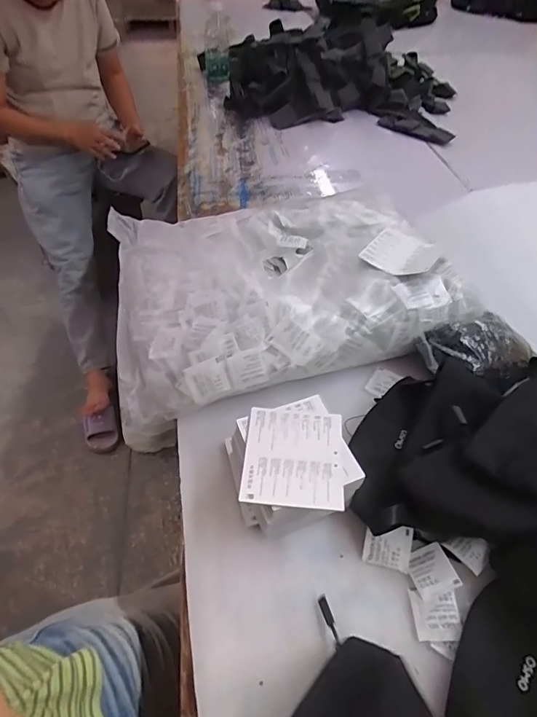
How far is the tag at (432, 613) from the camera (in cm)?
37.9
